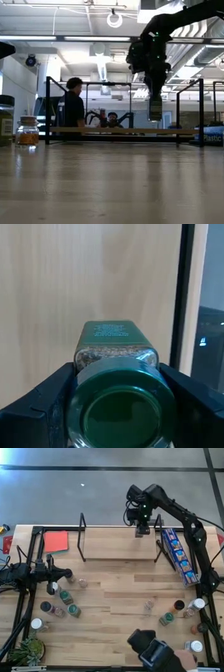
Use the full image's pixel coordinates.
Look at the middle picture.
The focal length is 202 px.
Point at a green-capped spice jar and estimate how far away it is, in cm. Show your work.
Location: (116, 388)
Opposite edges: (76, 384), (167, 384)
Span in the image = 167 - 76 = 91 px
Actual span ≈ 3.2 cm
Distance = focal length × actual span / span in the image = 202 × 3.2 / 91 = 7.1 cm
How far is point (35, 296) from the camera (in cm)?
19.2
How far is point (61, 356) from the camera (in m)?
0.207
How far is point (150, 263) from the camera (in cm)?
18.3
